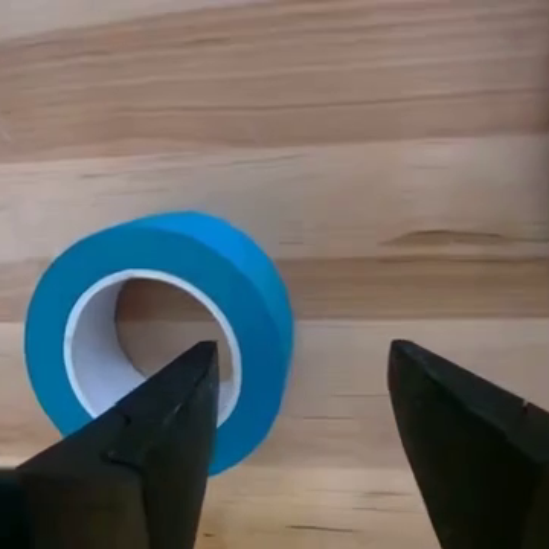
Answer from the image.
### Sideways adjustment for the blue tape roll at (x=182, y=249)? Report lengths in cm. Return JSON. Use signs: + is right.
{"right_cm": -3}

